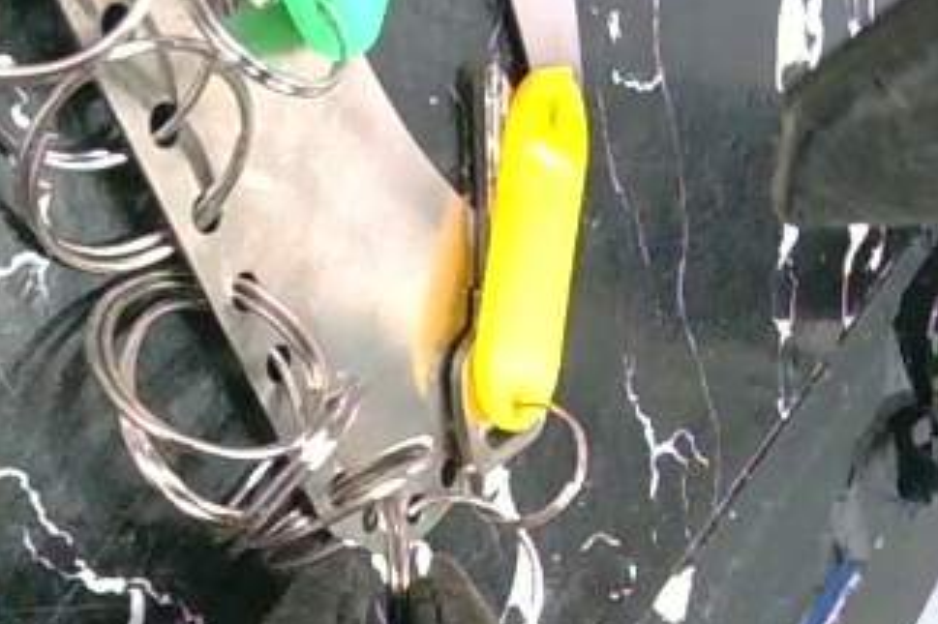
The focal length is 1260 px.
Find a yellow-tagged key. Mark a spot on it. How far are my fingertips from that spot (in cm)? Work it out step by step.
Where the fingertips would meet: at (386, 571), depth ≈ 14.9 cm
Yellow-tagged key: at (535, 204), depth ≈ 16.3 cm
Ahead = object depth - fingertip depth = 16.3 - 14.9 = 1.4 cm
Right of the fingertips ≈ 1.9 cm
Down from the fingertips ≈ -4.6 cm
Straight-line distance = √(ahead² + right² + down²) = √(1.4² + 1.9² + (-4.6)²) = 5.2 cm
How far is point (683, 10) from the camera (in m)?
0.20
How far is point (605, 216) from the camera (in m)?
0.19
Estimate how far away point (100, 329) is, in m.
0.12
